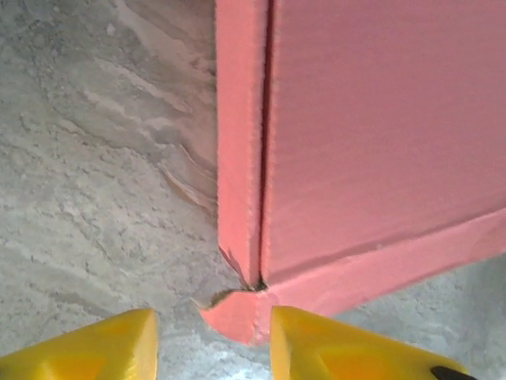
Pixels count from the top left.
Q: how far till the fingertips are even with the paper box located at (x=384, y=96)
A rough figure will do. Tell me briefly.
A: Around 6 cm to go.
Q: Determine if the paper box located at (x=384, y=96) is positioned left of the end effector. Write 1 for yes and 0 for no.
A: 0
